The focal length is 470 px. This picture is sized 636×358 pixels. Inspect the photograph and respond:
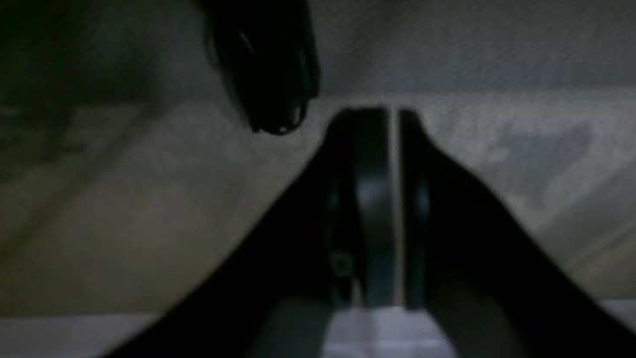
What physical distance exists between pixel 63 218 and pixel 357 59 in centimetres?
60.0

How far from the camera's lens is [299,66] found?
25.78 inches

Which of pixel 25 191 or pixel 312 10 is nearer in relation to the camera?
pixel 312 10

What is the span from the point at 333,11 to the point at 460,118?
258mm

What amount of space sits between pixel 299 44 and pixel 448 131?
27.3 cm

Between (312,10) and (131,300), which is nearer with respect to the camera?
(312,10)

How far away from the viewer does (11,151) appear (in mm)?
806

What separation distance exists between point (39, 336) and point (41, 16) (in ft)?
2.463

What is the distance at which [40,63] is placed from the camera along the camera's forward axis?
2.290ft

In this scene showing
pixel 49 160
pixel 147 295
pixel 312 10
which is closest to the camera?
pixel 312 10

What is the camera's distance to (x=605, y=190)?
0.804 meters

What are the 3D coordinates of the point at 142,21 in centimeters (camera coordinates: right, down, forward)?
(-22.0, -20.2, 64.8)

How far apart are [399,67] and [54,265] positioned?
30.47 inches

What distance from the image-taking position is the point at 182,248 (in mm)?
953

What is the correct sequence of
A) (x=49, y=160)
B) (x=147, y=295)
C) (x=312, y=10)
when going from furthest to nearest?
(x=147, y=295), (x=49, y=160), (x=312, y=10)

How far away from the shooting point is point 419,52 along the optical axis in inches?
25.66

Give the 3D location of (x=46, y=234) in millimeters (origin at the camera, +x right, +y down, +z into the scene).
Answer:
(-481, 101, 938)

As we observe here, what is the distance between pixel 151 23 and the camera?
64.9 centimetres

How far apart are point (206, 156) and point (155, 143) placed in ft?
0.250

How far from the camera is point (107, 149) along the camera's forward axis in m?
0.793

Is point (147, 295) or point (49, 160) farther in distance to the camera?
point (147, 295)

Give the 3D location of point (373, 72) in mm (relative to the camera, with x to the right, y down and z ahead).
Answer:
(83, -153, 678)

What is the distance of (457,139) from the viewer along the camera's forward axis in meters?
0.748
